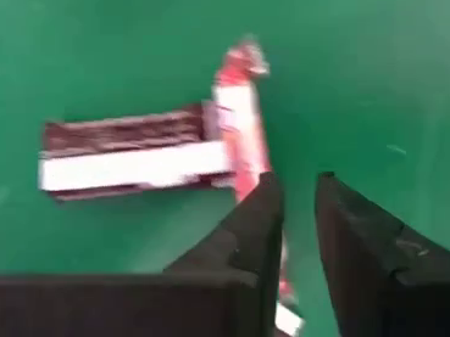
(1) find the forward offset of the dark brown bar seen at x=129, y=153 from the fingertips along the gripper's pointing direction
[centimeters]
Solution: 2.8 cm more.
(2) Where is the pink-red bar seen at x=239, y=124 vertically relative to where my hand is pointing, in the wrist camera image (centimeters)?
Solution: 0.9 cm up relative to the gripper axis.
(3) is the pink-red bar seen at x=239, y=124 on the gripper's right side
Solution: No
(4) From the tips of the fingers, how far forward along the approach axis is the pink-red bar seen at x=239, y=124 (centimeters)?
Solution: Close to 2.9 cm.
